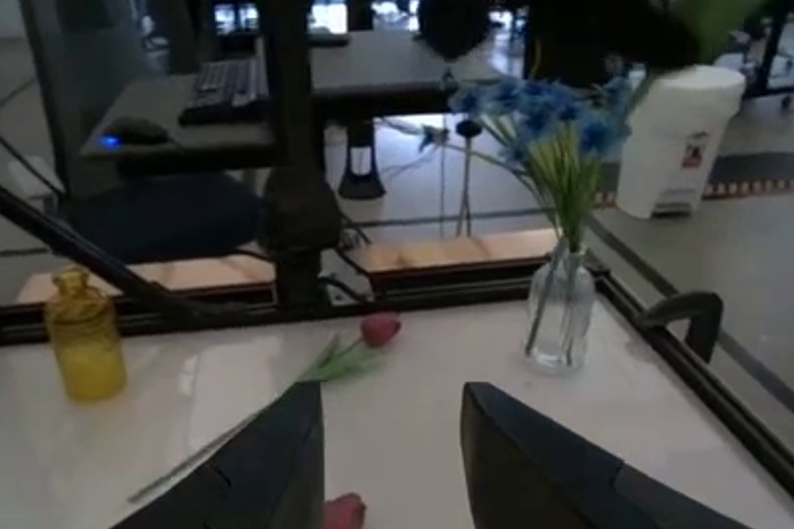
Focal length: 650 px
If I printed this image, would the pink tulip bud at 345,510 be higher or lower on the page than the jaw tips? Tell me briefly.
The pink tulip bud at 345,510 is lower in the image.
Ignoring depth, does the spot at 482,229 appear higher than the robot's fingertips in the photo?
Yes.
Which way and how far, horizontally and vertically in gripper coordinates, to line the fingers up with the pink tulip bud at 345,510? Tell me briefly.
Go 0.1 in left and 10.2 in down.
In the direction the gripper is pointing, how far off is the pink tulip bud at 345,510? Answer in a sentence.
Depth-wise, along the approach, the pink tulip bud at 345,510 lies in front of the fingers by 11.7 in.
